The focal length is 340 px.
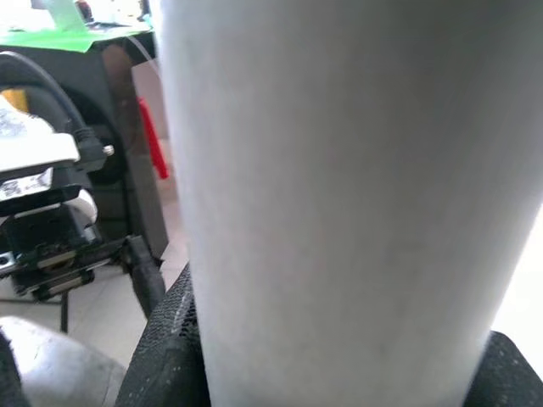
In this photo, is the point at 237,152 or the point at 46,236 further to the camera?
the point at 46,236

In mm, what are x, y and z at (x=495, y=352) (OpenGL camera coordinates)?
(42, -29, -64)

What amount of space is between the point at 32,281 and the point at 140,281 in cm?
5.7

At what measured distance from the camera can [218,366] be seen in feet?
0.20

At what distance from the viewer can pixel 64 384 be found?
323 millimetres

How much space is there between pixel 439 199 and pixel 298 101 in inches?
0.85

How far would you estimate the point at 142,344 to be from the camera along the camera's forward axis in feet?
0.21

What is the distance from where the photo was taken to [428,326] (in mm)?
52

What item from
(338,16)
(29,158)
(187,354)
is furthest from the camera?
(29,158)

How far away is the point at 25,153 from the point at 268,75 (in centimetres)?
16.2

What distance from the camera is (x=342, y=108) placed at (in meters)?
0.04

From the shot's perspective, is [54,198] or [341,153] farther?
[54,198]

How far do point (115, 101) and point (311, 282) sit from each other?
0.95 m

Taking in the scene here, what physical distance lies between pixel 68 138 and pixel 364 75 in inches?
7.25

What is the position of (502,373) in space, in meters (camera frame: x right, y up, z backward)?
(0.041, -0.031, -0.062)

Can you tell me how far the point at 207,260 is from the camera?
5.6cm

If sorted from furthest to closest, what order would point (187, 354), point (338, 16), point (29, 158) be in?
point (29, 158) → point (187, 354) → point (338, 16)

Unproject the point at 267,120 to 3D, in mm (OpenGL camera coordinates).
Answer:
(-1, 10, -43)

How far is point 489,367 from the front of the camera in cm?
6.3

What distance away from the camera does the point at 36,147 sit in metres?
0.16

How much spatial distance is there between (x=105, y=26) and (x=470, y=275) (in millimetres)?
1224

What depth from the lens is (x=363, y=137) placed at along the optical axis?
4.1cm
